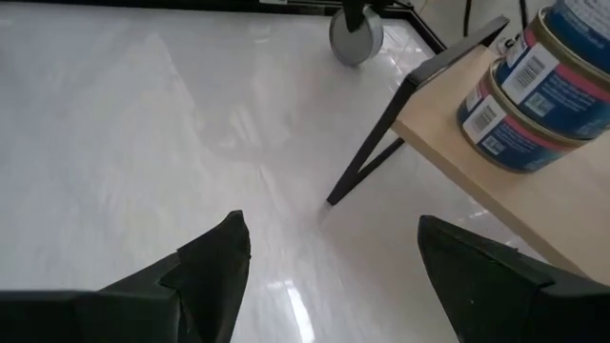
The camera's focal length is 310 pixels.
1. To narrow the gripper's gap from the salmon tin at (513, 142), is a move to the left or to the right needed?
right
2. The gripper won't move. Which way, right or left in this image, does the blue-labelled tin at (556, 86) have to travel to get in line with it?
left
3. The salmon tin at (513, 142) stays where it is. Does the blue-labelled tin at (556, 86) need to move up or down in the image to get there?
down
